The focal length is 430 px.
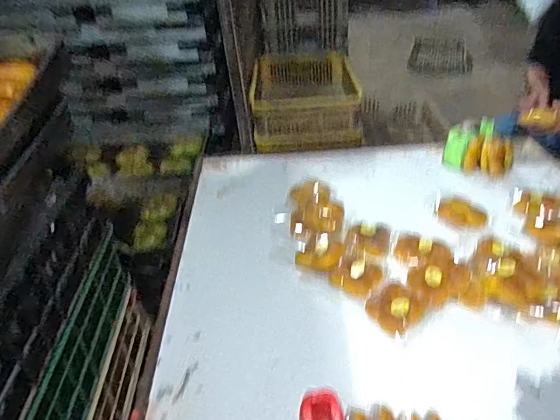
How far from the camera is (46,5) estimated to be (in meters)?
1.613

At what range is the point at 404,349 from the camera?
0.819m

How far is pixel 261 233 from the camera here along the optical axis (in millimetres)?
1191

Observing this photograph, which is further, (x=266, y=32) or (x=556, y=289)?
(x=266, y=32)

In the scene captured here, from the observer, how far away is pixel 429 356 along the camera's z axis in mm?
801

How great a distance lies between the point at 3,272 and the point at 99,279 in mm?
219

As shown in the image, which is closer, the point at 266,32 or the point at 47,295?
the point at 47,295

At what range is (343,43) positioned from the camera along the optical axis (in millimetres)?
2102

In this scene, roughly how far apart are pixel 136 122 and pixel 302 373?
1.402m

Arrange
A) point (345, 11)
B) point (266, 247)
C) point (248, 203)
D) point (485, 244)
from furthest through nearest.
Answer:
point (345, 11), point (248, 203), point (266, 247), point (485, 244)

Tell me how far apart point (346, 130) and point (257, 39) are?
0.836 m

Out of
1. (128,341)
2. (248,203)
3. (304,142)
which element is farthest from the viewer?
(304,142)

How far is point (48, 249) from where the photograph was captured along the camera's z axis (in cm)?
61.6

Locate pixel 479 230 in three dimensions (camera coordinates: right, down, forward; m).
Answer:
(0.523, 0.054, 1.063)

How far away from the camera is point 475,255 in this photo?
951 mm

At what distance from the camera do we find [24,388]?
520mm

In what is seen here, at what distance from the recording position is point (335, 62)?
212.9 centimetres

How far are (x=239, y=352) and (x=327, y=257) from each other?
0.307 meters

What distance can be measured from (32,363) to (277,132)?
3.928ft

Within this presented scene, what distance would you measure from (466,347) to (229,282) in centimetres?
55.5

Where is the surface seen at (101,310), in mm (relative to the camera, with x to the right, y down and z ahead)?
(-294, 169, 738)

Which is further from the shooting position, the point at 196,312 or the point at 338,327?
the point at 196,312

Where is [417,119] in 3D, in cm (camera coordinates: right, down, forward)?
(77.2, -50.5, 232.5)
